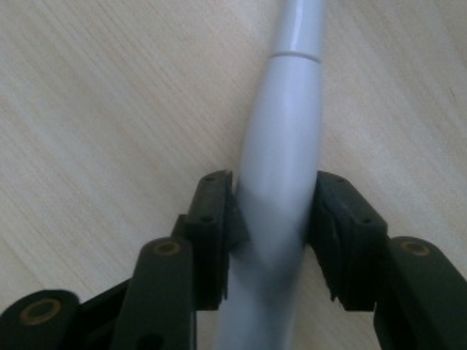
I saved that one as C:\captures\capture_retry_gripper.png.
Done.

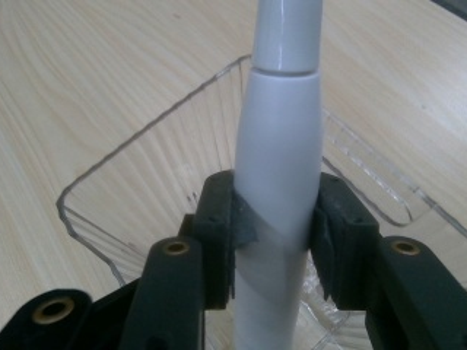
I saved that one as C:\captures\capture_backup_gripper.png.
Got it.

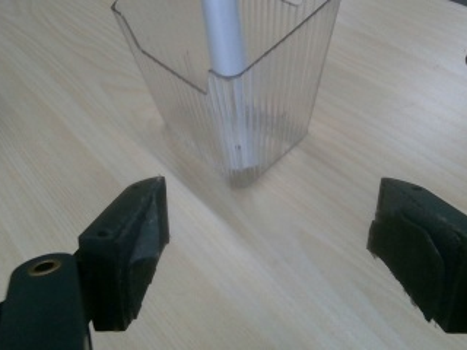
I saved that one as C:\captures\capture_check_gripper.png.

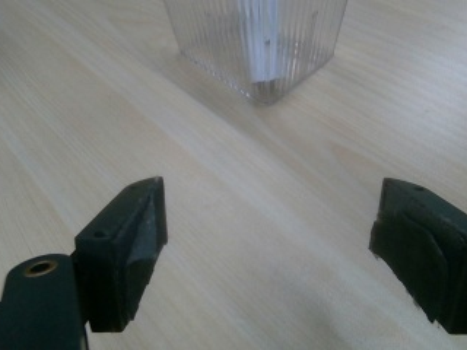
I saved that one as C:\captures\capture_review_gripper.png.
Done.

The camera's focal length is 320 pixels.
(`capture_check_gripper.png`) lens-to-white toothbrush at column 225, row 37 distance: 18.2 cm
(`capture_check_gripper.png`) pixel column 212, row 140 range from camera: 20.8 cm
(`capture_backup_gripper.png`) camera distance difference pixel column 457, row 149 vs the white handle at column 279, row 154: 15.0 cm
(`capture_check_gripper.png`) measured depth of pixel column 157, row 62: 19.0 cm
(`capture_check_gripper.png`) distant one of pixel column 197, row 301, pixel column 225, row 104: pixel column 197, row 301
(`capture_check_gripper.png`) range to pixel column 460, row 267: 6.6 cm
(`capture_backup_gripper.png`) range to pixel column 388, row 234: 20.4 cm
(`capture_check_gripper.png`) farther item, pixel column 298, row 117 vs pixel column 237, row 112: pixel column 298, row 117
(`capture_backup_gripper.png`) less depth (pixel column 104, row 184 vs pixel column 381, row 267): pixel column 381, row 267
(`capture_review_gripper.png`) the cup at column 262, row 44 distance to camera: 17.7 cm
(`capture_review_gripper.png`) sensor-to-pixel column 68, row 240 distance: 17.7 cm
